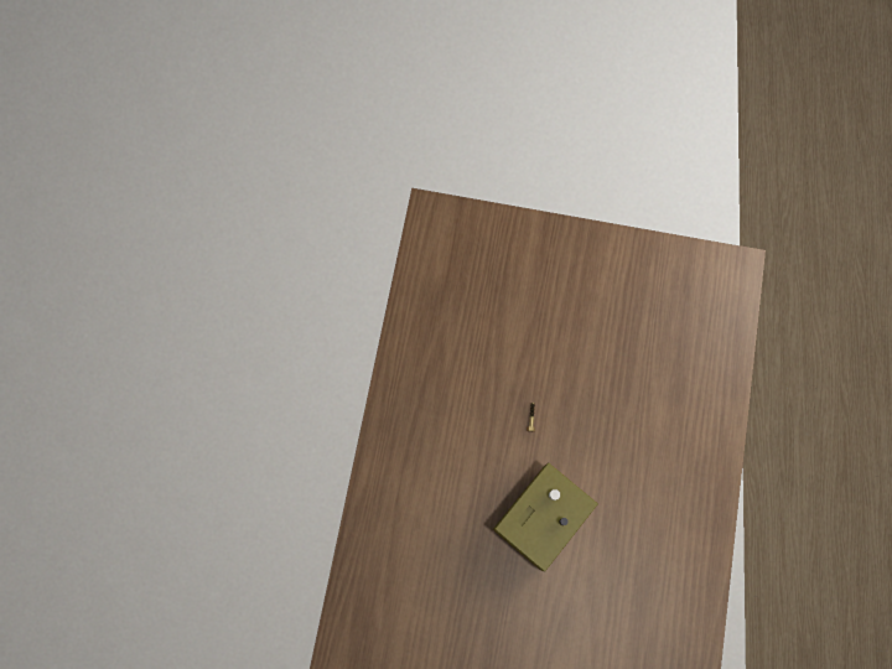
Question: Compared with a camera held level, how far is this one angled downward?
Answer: 76°

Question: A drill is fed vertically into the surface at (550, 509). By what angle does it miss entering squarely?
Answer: 0°

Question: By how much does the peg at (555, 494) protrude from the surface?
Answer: 1.0 cm

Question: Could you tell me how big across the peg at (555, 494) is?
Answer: 0.8 cm

